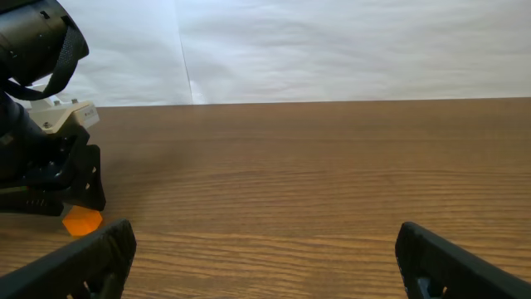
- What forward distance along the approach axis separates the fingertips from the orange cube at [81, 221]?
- 16.5 centimetres
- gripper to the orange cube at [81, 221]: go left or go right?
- Left
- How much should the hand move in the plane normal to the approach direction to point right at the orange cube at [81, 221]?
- Left: 22.0 centimetres, down: 14.9 centimetres
